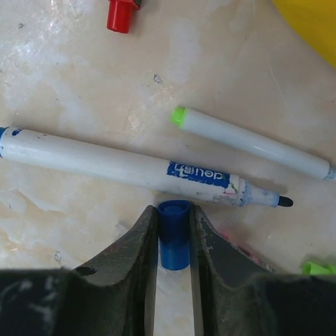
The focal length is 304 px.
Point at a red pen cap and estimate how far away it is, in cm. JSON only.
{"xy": [122, 14], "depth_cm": 11.9}
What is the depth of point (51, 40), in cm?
13.2
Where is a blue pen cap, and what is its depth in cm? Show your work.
Position in the image: (173, 245)
Endpoints: (173, 200), (173, 270)
Apparent size = 270 - 200 = 70 px
Physical size: about 3.4 cm
Distance = focal length * physical size / apparent size = 304 * 3.4 / 70 = 14.8 cm
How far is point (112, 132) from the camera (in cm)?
14.2
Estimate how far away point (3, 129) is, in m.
0.137
